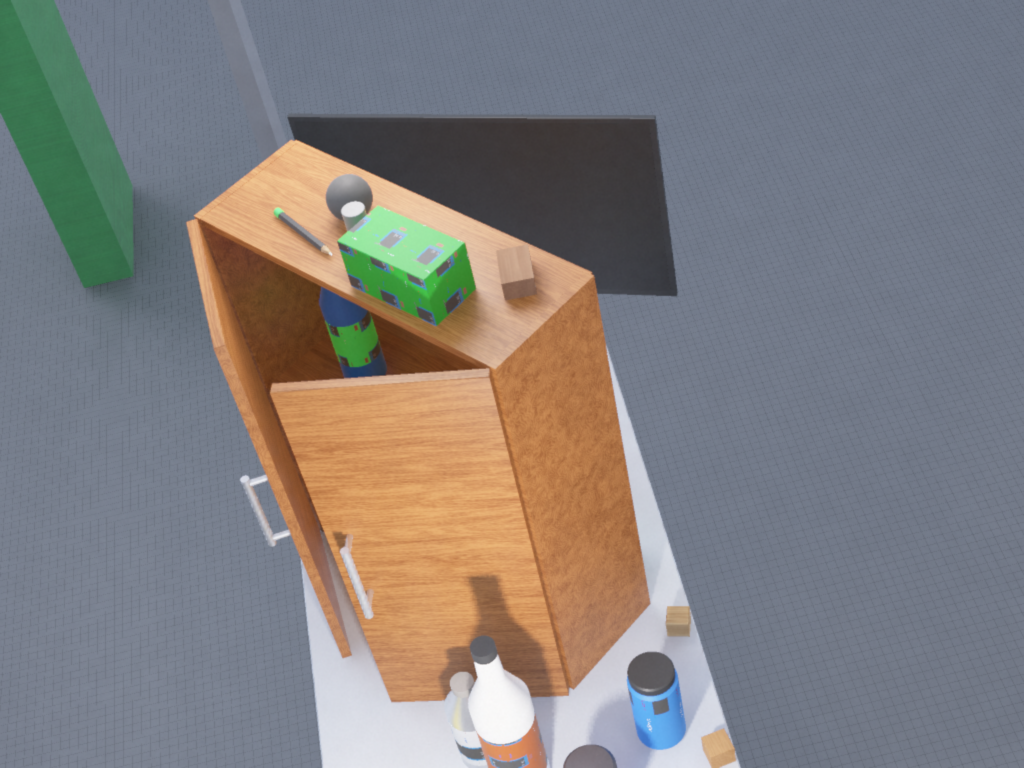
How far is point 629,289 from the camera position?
2.529m

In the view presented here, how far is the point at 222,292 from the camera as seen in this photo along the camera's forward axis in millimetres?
2052

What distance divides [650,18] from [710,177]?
749mm

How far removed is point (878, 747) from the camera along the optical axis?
9.642 feet

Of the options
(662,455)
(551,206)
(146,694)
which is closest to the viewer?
(551,206)

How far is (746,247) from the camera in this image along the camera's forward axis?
3.915 metres

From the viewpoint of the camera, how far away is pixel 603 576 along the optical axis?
2.130m

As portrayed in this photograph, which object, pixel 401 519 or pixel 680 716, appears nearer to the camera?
pixel 401 519

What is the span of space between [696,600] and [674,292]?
3.019 ft

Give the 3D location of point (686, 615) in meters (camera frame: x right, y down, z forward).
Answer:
(0.236, 0.314, 2.209)

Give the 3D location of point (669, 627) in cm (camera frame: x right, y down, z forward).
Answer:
(21.4, 33.0, 221.0)

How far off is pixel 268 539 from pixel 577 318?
0.555 metres

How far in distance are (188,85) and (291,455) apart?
2720 mm

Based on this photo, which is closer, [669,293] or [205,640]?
[669,293]

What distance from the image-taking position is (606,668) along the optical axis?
220.8 cm

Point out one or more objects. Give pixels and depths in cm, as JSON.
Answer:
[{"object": "block", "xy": [678, 621], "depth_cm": 220.5}, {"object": "pencil", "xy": [301, 231], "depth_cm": 195.4}]

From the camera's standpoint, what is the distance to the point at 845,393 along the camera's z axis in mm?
3540

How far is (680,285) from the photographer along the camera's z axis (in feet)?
12.666
